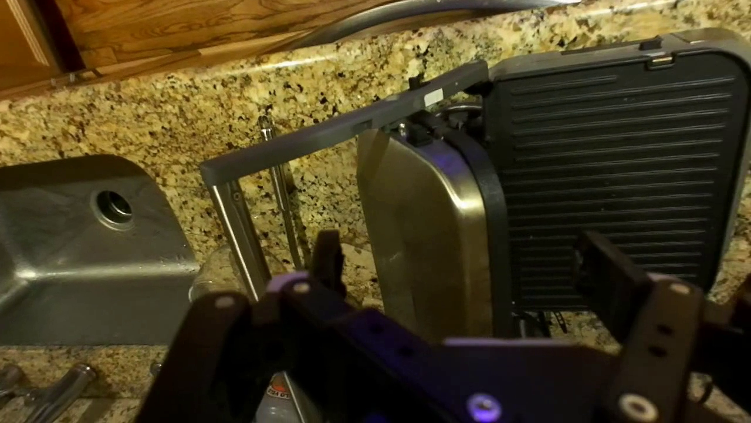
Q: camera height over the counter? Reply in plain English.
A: The camera is at 20.9 inches.
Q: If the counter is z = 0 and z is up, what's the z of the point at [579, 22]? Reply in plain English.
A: Its height is 0.0 inches.
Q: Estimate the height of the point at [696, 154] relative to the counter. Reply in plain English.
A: It's 4.5 inches up.
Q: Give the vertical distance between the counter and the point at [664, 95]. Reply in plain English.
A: It's 4.4 inches up.
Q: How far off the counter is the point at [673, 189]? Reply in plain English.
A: Its height is 4.5 inches.
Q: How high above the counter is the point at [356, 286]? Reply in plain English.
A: It's 0.0 inches up.
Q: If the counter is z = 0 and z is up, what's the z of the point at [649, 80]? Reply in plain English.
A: Its height is 4.4 inches.
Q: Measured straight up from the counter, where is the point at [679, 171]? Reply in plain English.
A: Its height is 4.5 inches.
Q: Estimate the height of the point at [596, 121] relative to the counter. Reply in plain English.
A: It's 4.5 inches up.
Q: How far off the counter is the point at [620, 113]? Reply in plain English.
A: It's 4.4 inches up.
